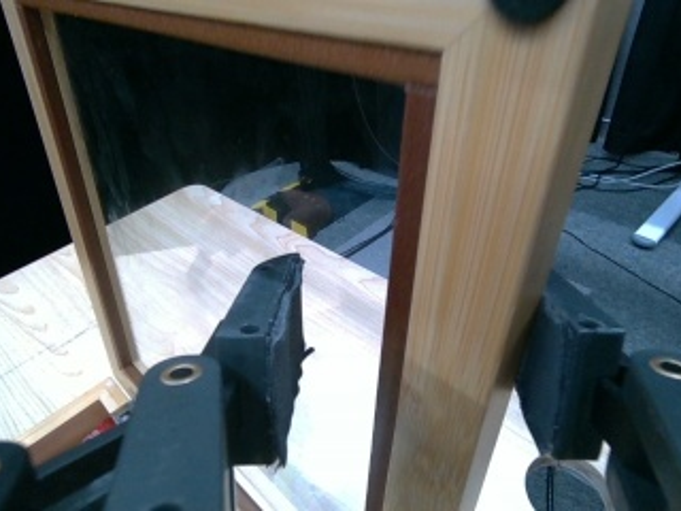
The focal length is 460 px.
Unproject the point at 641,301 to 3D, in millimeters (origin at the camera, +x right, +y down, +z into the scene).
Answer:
(820, 125, 1224)

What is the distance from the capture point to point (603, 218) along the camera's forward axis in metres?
1.517

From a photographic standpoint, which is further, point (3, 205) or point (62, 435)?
point (3, 205)

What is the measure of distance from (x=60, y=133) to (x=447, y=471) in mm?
204

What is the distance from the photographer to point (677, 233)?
1.414 meters

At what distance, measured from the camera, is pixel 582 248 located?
141.5cm

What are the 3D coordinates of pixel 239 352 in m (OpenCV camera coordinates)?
(-0.016, 0.015, 0.074)

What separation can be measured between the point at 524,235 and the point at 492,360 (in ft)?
0.071

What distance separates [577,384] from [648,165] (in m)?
2.043

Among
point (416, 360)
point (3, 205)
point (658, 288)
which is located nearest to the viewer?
point (416, 360)

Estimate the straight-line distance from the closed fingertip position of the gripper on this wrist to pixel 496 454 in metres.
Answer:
0.242

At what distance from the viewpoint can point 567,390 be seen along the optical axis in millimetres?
70

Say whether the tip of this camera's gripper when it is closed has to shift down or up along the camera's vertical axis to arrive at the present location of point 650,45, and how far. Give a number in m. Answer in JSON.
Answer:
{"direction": "up", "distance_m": 0.736}

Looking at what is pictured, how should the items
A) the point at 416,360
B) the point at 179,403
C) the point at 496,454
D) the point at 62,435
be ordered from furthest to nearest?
1. the point at 496,454
2. the point at 62,435
3. the point at 416,360
4. the point at 179,403

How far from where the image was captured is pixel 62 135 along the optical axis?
0.203 meters

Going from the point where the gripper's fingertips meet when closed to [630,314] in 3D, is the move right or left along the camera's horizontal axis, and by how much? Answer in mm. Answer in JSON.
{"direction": "right", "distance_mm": 759}

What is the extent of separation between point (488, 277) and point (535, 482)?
27.2 centimetres

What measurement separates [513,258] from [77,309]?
48.2 cm

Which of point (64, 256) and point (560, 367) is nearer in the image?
point (560, 367)

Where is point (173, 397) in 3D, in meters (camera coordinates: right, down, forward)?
(-0.023, 0.020, 0.065)

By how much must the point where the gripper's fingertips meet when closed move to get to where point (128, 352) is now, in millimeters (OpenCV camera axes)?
(-133, 49, 155)

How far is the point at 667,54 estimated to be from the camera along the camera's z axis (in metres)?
1.564

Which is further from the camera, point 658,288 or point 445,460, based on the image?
point 658,288

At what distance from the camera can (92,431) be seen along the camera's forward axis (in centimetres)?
28.2

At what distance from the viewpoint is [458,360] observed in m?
0.079

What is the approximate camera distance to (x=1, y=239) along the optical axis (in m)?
1.091

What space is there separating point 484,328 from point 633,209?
1.760 meters
